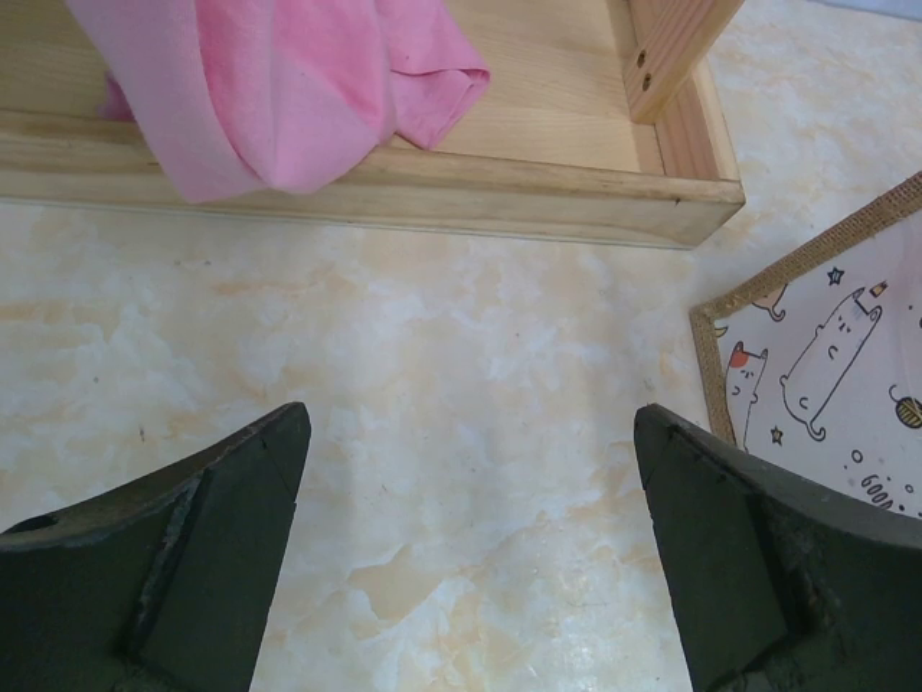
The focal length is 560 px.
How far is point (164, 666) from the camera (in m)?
0.082
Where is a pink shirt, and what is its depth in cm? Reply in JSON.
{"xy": [290, 80], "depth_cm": 24.2}
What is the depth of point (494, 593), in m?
0.267
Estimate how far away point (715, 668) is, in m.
0.101
